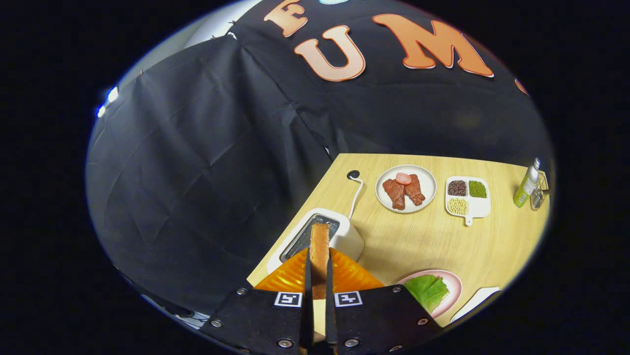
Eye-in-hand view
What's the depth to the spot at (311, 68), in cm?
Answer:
59.9 cm
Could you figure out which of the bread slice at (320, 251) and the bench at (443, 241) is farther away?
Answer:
the bench
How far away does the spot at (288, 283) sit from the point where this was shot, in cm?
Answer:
8.2 cm
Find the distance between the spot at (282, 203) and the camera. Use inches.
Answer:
39.0 in
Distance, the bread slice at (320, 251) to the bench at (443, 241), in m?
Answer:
0.374 m
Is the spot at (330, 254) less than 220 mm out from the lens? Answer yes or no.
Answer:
yes
